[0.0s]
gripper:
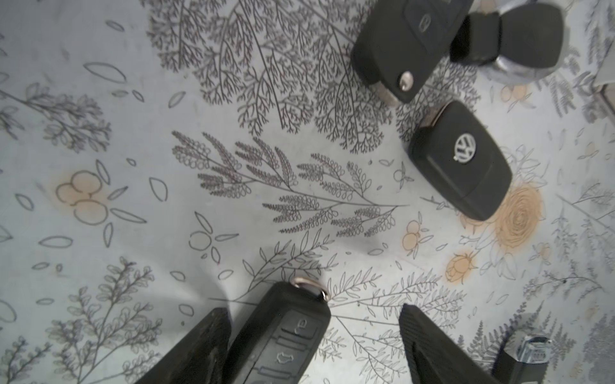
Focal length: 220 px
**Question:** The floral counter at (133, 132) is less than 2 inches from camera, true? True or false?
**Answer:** false

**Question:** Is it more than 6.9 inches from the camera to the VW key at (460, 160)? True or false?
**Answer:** false

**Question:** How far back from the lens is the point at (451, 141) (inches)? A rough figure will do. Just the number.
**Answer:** 4

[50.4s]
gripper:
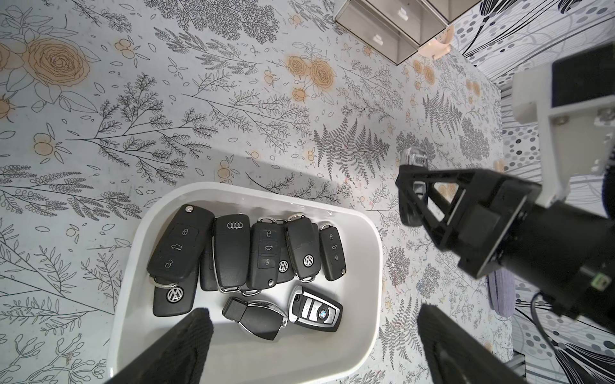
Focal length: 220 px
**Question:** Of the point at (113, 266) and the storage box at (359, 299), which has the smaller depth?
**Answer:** point at (113, 266)

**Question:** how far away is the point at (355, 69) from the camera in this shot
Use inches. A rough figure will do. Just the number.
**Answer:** 14

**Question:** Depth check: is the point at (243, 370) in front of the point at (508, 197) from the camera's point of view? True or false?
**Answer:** false

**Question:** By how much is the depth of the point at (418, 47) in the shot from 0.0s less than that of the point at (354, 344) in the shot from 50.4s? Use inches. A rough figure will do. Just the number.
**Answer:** 7

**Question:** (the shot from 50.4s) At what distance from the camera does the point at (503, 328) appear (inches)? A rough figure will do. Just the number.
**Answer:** 21

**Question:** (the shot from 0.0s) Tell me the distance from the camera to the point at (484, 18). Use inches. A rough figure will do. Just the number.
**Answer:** 4

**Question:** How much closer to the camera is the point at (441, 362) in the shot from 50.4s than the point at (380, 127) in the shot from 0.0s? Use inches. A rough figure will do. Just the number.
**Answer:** 1

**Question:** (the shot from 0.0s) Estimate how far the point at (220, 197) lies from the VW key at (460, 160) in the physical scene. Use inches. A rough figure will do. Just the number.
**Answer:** 4

